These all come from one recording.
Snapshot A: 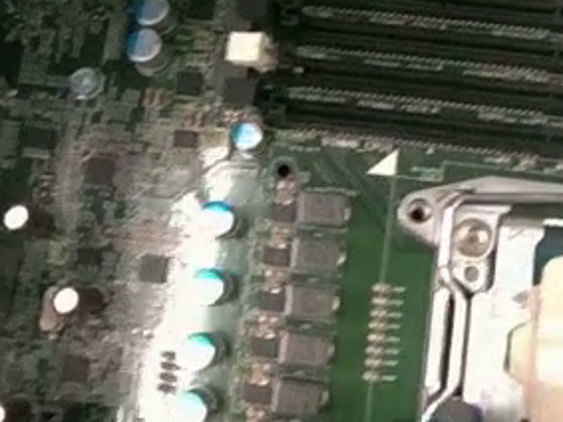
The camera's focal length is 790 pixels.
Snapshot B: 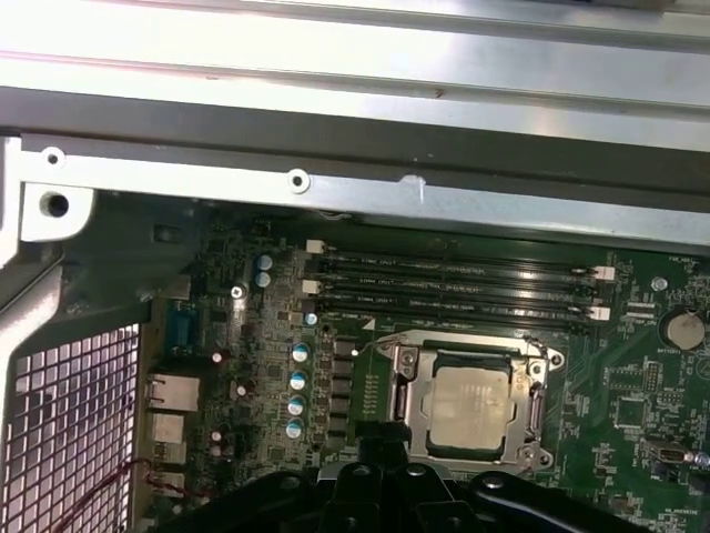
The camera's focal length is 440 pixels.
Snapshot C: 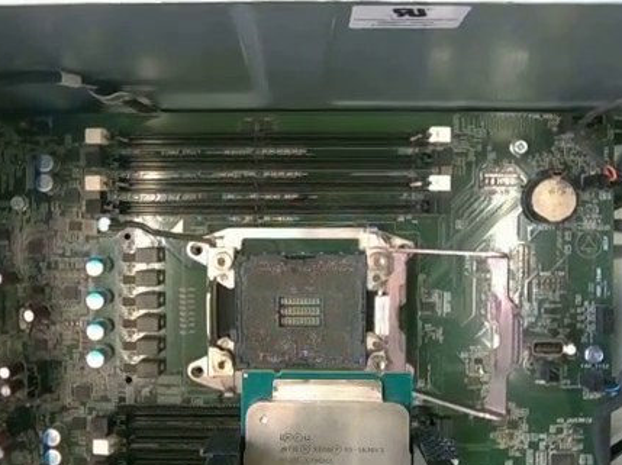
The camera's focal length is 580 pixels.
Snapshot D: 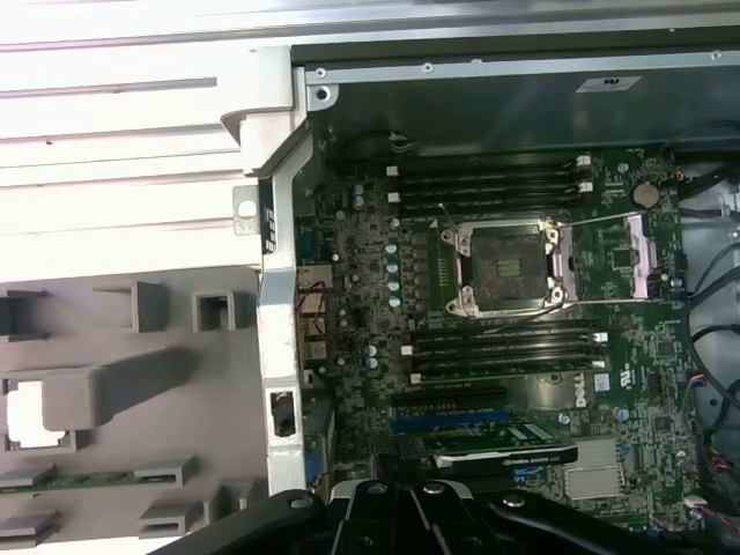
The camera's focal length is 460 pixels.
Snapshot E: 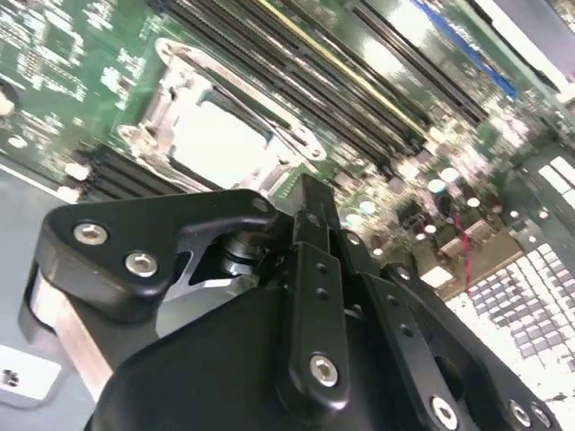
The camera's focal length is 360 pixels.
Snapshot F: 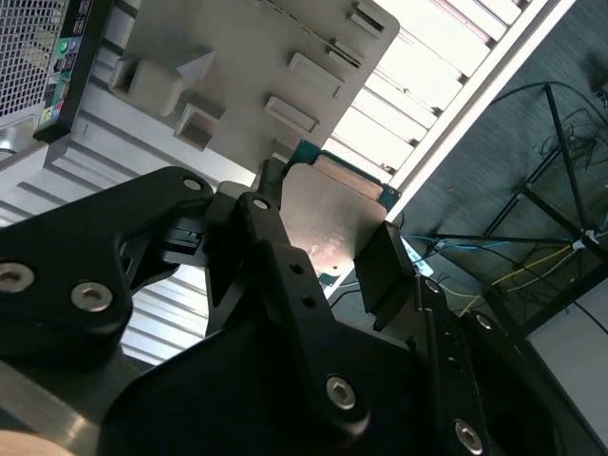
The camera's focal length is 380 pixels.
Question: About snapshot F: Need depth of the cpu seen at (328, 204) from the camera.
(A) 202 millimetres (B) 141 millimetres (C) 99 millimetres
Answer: (B)

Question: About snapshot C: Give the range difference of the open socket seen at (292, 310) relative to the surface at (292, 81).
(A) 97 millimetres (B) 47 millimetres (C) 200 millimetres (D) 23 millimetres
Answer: (B)

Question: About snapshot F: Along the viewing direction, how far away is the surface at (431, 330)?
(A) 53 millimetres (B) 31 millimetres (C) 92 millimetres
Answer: (C)

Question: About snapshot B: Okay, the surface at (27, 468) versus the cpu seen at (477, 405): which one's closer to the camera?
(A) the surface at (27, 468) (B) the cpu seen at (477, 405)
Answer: (A)

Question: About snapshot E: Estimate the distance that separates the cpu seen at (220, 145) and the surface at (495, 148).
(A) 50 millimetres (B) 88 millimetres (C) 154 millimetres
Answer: (C)

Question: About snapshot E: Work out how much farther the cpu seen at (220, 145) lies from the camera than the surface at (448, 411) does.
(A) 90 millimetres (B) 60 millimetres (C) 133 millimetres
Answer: (C)

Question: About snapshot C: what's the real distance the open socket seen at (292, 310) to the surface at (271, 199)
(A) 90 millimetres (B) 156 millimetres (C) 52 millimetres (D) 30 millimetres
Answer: (C)

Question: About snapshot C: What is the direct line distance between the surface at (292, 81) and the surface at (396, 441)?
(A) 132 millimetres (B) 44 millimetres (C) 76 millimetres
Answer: (A)

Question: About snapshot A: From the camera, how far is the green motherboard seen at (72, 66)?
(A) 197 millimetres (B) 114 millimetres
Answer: (A)

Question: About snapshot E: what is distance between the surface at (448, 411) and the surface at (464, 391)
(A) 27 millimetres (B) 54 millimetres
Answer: (A)

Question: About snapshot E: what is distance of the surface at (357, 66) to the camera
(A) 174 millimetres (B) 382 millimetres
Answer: (A)

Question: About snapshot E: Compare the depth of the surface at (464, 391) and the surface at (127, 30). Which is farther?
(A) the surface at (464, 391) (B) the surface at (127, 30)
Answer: (B)

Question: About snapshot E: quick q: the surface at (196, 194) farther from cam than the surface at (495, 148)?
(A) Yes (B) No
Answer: (B)

